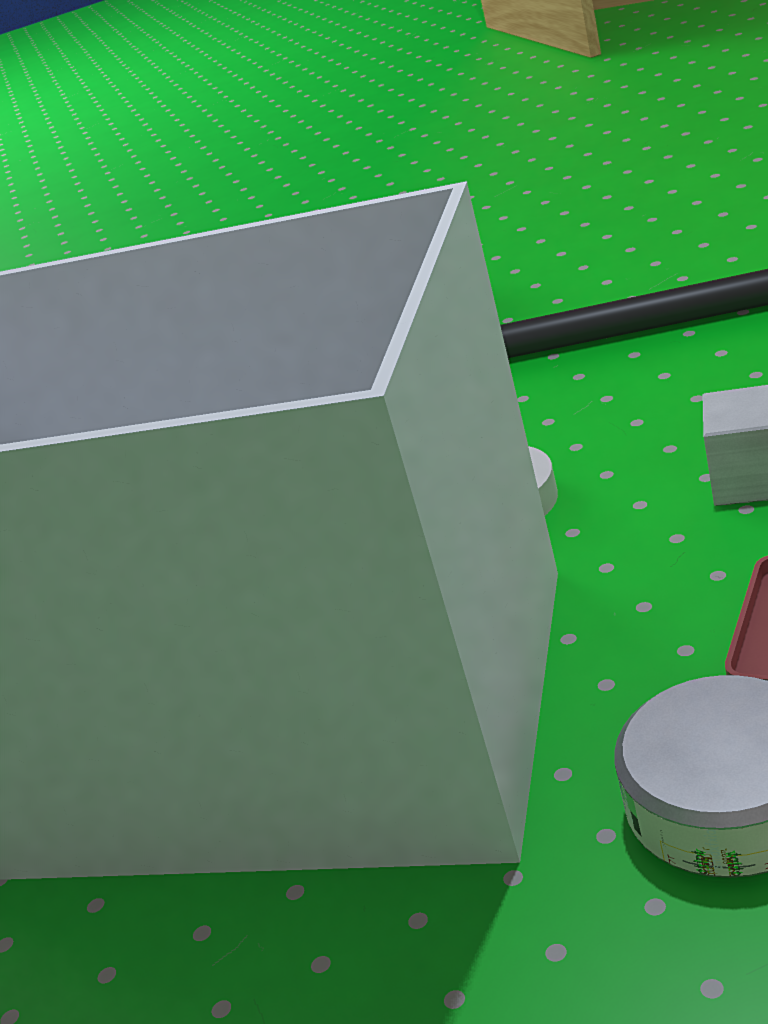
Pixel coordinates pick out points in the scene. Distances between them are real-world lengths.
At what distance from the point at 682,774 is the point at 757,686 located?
57 mm

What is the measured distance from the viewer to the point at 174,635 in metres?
0.496

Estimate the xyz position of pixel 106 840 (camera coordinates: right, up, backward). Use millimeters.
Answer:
(-123, -145, -572)

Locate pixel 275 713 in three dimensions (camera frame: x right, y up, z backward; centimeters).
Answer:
(-4.3, -7.9, -50.9)

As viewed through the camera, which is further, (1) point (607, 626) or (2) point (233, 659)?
(1) point (607, 626)

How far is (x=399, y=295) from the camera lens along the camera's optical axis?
0.613 m

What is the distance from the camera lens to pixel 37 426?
696 millimetres

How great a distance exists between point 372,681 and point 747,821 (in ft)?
0.484

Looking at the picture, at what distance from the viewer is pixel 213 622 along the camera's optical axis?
488 millimetres

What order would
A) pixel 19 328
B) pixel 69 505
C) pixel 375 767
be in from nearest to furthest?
pixel 69 505, pixel 375 767, pixel 19 328

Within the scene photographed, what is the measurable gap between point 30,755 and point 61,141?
62.40 inches

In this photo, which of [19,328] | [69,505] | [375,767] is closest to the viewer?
[69,505]

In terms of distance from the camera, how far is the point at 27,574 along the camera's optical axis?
492 mm

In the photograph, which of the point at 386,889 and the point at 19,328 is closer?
the point at 386,889

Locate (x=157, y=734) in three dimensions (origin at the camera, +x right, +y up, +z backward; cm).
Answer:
(-9.3, -9.1, -52.8)

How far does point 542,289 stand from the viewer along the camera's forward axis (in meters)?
1.016

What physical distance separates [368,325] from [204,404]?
102 millimetres

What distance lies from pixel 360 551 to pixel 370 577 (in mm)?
12

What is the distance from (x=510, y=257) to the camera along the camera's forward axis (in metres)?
1.090

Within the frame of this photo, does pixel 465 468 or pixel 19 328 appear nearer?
pixel 465 468

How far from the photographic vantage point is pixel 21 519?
0.478 m

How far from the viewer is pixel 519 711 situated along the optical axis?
22.12 inches

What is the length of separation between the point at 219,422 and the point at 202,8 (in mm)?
2506
